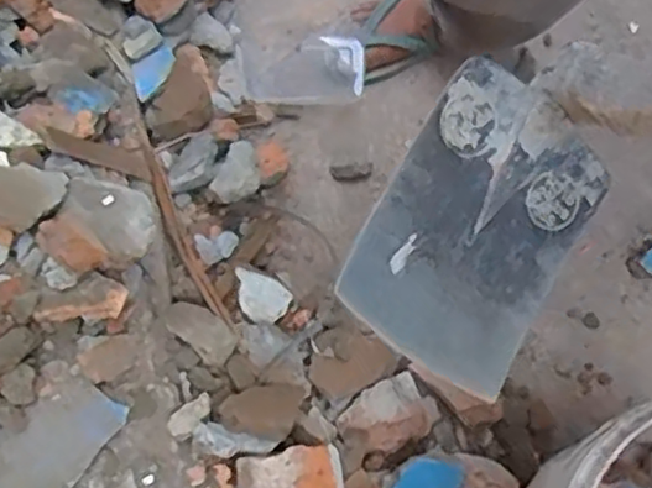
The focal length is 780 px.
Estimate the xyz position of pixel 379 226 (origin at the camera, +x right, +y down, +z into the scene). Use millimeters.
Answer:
(39, -13, 561)

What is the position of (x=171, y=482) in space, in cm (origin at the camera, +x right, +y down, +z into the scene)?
(-15.8, 24.5, 84.4)

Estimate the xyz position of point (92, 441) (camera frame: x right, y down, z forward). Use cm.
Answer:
(-23.0, 19.4, 80.9)

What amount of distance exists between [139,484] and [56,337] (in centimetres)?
17.1

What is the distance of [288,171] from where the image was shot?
1052 millimetres

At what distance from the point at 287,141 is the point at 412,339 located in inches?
21.37

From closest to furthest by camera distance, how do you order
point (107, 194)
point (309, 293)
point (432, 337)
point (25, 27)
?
point (432, 337)
point (107, 194)
point (25, 27)
point (309, 293)

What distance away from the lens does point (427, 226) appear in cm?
57.9

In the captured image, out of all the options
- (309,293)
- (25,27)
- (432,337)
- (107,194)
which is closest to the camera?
(432,337)

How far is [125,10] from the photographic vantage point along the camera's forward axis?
3.223 feet

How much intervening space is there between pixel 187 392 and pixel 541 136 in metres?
0.508

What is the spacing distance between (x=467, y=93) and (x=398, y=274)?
146 mm

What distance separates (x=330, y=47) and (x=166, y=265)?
1.213 feet

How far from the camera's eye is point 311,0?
112.6cm

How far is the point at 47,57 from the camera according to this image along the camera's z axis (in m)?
0.893

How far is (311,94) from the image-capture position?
105.8 centimetres

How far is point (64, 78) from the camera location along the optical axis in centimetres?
88.5

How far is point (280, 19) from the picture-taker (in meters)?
1.112

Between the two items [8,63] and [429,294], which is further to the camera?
[8,63]

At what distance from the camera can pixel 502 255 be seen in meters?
0.606

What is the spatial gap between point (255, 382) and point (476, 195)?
408mm

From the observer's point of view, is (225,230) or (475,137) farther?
(225,230)

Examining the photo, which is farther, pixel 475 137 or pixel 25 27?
pixel 25 27
